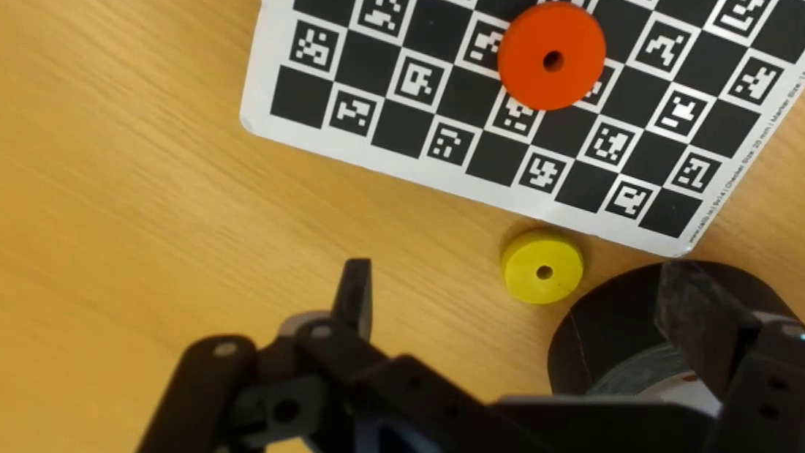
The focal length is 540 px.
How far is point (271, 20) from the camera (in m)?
0.187
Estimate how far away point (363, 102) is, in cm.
20.1
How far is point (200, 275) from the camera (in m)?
0.266
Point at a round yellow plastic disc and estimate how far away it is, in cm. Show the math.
Location: (542, 258)
Opposite edges: (503, 273), (582, 260)
Apparent size = √((582 − 503)² + (273 − 260)²) = 80 px
Physical size ≈ 3.5 cm
Distance from the camera = focal length × physical size / apparent size = 540 × 3.5 / 80 = 23.6 cm
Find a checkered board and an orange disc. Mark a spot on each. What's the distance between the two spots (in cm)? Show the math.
Checkered board: pixel (724, 12), depth ≈ 18.8 cm
Orange disc: pixel (551, 52), depth ≈ 19.0 cm
Difference across the image ≈ 6.1 cm
Depth difference = 19.0 − 18.8 = 0.2 cm
Total distance = √(difference across the image² + depth difference²) = √(6.1² + 0.2²) = 6.1 cm
